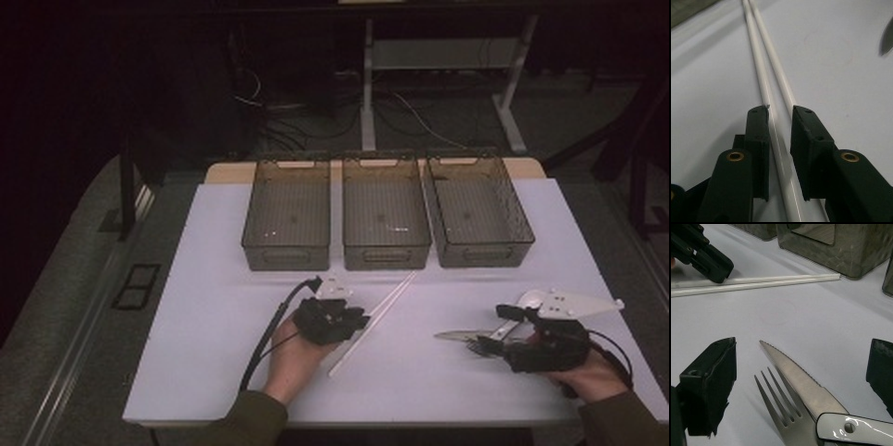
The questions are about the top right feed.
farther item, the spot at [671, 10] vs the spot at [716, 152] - The spot at [671, 10]
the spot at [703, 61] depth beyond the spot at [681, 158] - 3.4 centimeters
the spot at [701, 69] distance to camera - 13.4 centimeters
